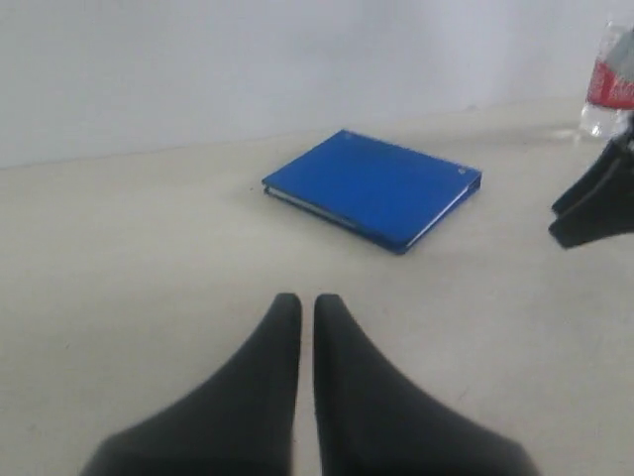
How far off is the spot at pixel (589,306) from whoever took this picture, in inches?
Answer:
Roughly 14.9 in.
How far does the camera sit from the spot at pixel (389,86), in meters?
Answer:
Somewhere near 0.684 m.
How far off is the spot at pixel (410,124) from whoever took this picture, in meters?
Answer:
Maybe 0.698 m.
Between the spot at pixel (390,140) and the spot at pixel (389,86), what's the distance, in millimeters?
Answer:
Roughly 83 mm in a straight line.
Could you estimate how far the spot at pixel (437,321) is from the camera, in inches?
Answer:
Somewhere near 14.8 in.
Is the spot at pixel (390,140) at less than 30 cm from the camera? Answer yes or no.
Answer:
no
